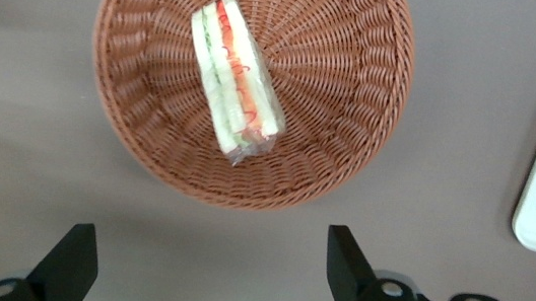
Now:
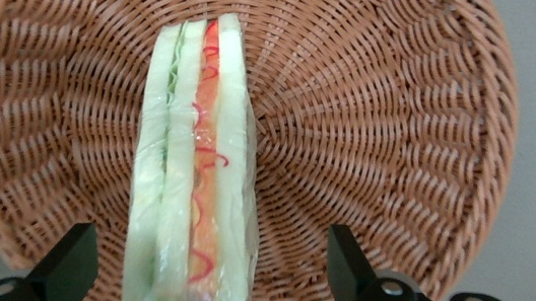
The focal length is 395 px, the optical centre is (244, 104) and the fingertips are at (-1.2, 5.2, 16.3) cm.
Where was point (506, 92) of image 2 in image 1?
[406, 34]
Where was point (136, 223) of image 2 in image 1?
[214, 109]
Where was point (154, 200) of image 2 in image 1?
[218, 96]
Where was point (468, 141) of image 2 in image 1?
[390, 62]
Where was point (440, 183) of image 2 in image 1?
[376, 90]
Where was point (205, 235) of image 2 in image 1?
[248, 103]
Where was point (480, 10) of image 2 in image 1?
out of view
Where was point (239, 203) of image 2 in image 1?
[260, 84]
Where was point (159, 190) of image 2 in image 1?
[219, 91]
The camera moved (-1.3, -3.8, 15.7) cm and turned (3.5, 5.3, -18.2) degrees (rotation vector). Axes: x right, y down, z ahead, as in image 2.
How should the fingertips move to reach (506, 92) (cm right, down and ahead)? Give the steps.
Same point in image 1: (406, 34)
Lens distortion: small
Without the rotation = (406, 34) rotated by (-3.5, -5.3, 18.2) degrees = (374, 106)
Shift in x = 374 - 506 = -132 px
Pixels from centre = 374 - 244 = 130 px
Depth = (focal length · move right - pixels from centre · move ahead) / shift = (395 · (-1.3) - 130 · 15.7) / (-132) = (-513.5 - 2041) / (-132) = -2554.5 / (-132) = 19.4 cm
Right of the camera = (x - centre x) · depth / focal length = (506 - 244) · 19.4 / 395 = 12.9 cm
Down from the camera = (y - centre y) · depth / focal length = (92 - 104) · 19.4 / 395 = -0.6 cm
From the fingertips = (right, down, depth) - fingertips = (12.9, -0.6, 19.4) - (-1.2, 5.2, 16.3) = (14.1, -5.8, 3.1) cm
Would closing now pinch that exact spot? no
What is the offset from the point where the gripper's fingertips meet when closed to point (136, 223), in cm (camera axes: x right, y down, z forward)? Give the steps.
Same point in image 1: (214, 109)
Lens distortion: small
Without the rotation = (214, 109) rotated by (-3.5, -5.3, 18.2) degrees = (174, 117)
Shift in y = 117 - 223 = -106 px
Pixels from centre = 117 - 104 = 13 px
Depth = (focal length · move down - pixels from centre · move ahead) / shift = (395 · (-3.8) - 13 · 15.7) / (-106) = (-1501 - 204.1) / (-106) = -1705.1 / (-106) = 16.1 cm
Right of the camera = (x - centre x) · depth / focal length = (136 - 244) · 16.1 / 395 = -4.4 cm
Down from the camera = (y - centre y) · depth / focal length = (223 - 104) · 16.1 / 395 = 4.9 cm
From the fingertips = (right, down, depth) - fingertips = (-4.4, 4.9, 16.1) - (-1.2, 5.2, 16.3) = (-3.2, -0.3, -0.2) cm
Would closing now pinch that exact spot? maybe
